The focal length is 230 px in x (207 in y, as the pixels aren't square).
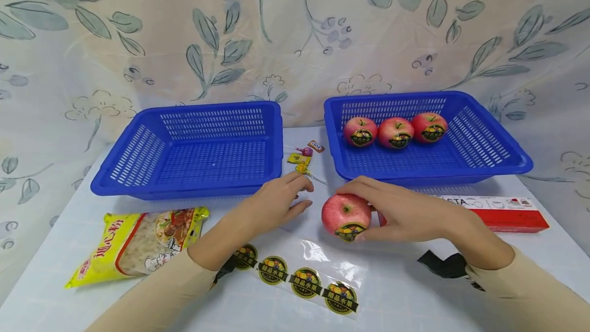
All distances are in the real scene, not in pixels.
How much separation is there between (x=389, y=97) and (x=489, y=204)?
0.331 metres

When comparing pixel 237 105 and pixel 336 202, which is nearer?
pixel 336 202

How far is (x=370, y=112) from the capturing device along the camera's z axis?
58.2 cm

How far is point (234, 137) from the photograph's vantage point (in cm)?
62.0

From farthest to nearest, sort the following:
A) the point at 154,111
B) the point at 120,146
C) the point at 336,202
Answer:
the point at 154,111 > the point at 120,146 > the point at 336,202

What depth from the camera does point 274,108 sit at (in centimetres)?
53.2

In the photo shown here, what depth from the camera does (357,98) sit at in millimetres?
564

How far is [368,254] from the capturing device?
408mm

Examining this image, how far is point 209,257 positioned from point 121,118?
0.492 meters

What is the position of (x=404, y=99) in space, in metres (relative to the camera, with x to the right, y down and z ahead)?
(0.277, -0.188, 0.575)

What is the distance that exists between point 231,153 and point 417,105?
1.610 ft

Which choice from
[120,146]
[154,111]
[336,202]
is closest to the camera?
[336,202]

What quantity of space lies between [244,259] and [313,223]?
14.7 cm

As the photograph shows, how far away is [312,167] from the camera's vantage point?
21.48 inches

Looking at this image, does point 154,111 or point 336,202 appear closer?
point 336,202

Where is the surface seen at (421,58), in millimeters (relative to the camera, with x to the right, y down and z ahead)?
(275, -259, 491)

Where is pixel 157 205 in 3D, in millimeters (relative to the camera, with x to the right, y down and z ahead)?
(-300, 96, 502)

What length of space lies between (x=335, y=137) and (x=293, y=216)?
0.194 m

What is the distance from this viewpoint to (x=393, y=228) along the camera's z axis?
12.30 inches

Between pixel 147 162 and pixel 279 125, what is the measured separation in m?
0.327

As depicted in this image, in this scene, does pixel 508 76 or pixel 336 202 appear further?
pixel 508 76

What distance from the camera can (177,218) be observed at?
1.420ft

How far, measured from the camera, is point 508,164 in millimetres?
437
